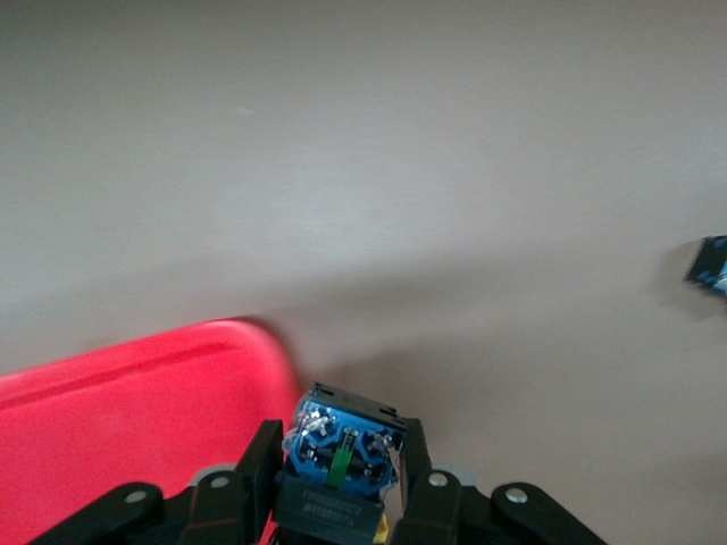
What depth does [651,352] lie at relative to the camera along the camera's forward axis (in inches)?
11.58

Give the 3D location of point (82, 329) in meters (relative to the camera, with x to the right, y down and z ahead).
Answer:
(-0.188, 0.035, 0.288)

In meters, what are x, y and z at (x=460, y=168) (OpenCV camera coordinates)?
(0.060, -0.069, 0.281)

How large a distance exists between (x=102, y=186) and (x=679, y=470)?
433 mm

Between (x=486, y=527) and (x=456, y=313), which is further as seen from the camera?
(x=456, y=313)

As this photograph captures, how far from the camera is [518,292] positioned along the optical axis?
288 mm

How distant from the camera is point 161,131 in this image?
27.6 centimetres

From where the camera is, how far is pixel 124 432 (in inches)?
11.24

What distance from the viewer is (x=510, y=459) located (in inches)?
11.93

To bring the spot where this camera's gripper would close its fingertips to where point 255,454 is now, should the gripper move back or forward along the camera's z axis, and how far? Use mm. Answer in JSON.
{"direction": "back", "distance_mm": 31}

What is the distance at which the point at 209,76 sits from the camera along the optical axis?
27.2 centimetres

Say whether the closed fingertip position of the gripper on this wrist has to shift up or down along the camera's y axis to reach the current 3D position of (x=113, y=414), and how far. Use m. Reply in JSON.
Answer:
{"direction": "down", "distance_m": 0.027}

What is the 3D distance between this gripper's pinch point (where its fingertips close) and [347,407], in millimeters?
29

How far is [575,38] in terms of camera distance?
0.270 m

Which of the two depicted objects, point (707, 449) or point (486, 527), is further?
point (707, 449)

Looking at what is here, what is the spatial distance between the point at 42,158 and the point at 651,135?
0.387 meters

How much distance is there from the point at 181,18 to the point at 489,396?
1.024ft

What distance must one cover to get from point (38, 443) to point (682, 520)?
44.2 cm

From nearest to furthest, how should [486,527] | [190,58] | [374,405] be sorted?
[486,527] → [374,405] → [190,58]

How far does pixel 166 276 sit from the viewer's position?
28.6 cm

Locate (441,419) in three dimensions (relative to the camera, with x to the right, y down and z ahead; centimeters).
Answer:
(5.0, 9.7, 29.9)

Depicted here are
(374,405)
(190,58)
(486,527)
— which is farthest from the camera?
(190,58)

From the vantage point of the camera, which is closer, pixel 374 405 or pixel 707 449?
pixel 374 405

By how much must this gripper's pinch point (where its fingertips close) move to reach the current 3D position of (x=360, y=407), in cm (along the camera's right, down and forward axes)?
(0.8, -1.9, -1.6)

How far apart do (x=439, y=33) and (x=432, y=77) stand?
0.027m

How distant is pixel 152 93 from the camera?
273mm

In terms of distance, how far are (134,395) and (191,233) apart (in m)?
0.111
